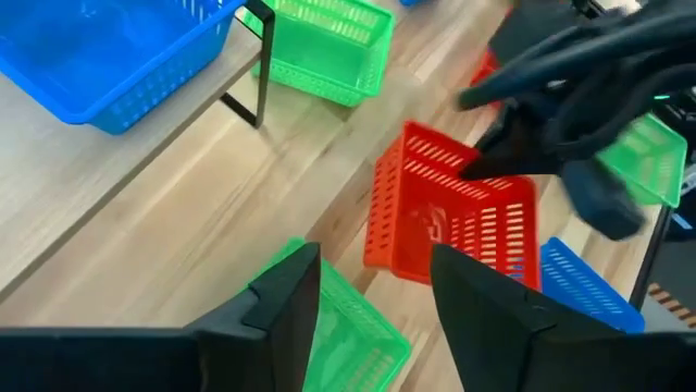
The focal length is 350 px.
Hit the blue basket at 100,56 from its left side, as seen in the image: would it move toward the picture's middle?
Yes

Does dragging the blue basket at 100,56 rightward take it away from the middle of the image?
No

